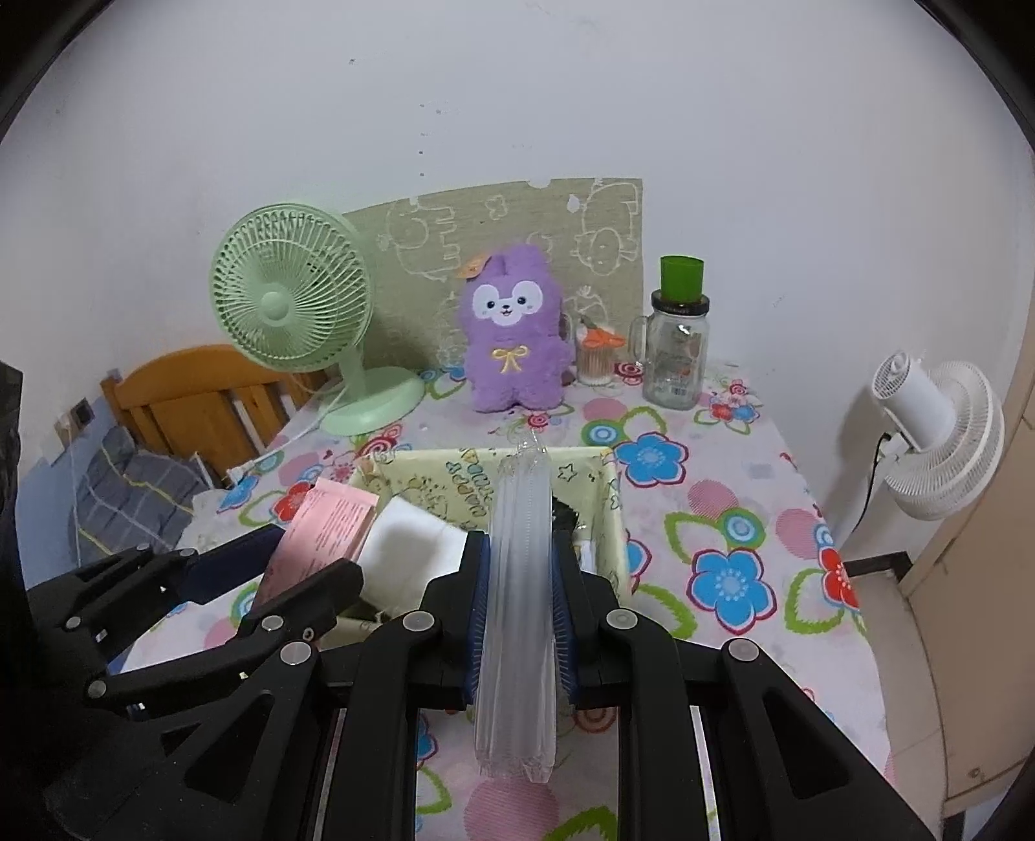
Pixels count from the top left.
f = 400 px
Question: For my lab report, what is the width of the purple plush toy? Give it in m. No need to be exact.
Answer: ~0.12 m

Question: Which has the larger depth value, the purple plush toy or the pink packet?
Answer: the purple plush toy

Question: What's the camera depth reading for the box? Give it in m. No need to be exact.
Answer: ~0.31 m

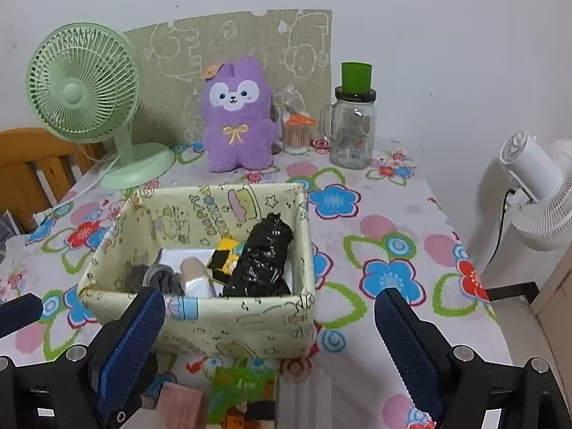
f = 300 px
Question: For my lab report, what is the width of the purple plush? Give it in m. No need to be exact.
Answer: ~0.12 m

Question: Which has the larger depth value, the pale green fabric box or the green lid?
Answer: the green lid

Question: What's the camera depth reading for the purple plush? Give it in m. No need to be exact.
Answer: ~0.50 m

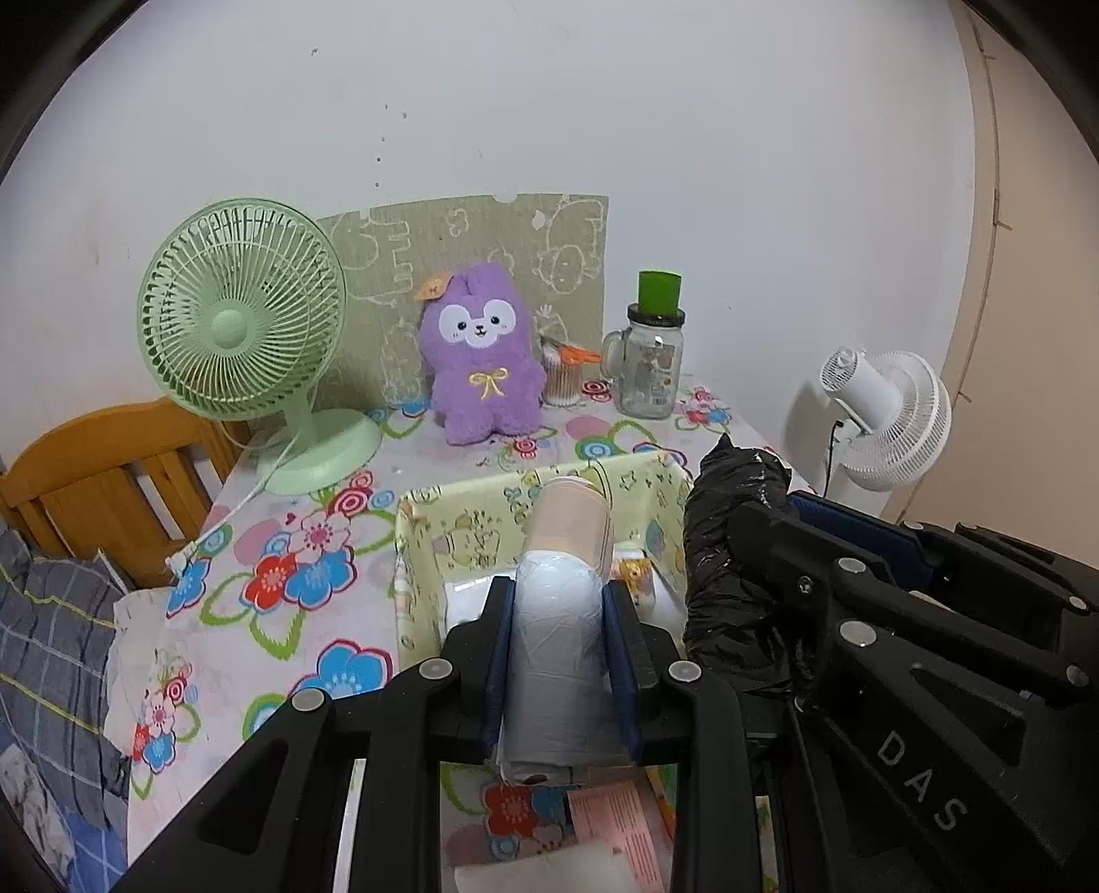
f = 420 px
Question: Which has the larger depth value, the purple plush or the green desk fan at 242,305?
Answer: the purple plush

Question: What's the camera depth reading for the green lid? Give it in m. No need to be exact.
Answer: ~0.45 m

